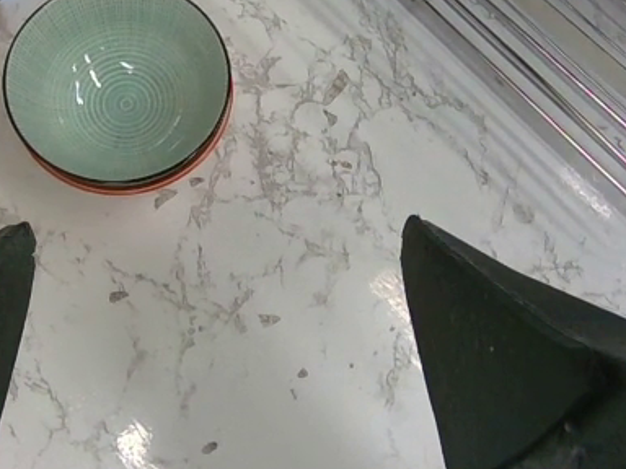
Should a centred tool travel towards or away from the right side of the frame to grab the pale green bowl at pixel (118, 74)?
a. towards b. away from
b
For the pale green bowl at pixel (118, 74) to come late in a sideways sweep across the picture, which side should the sweep start on, right or left?
a. left b. right
b
